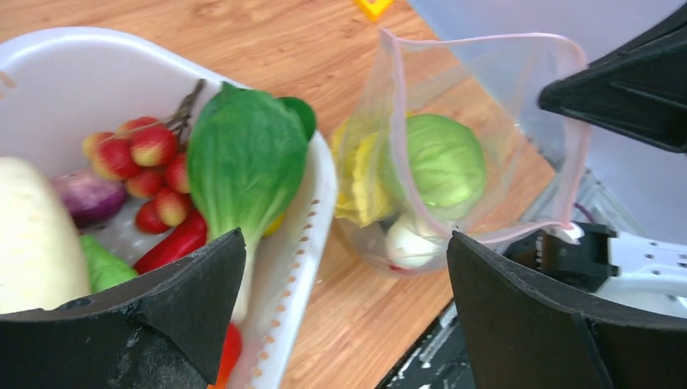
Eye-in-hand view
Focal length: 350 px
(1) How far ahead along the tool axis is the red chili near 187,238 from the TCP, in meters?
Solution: About 0.107 m
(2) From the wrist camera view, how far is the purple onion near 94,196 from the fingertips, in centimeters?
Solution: About 29.5 cm
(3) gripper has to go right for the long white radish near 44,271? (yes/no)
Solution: No
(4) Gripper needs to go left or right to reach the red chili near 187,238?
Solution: Left
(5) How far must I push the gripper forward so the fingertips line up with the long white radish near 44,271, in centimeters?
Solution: About 3.3 cm
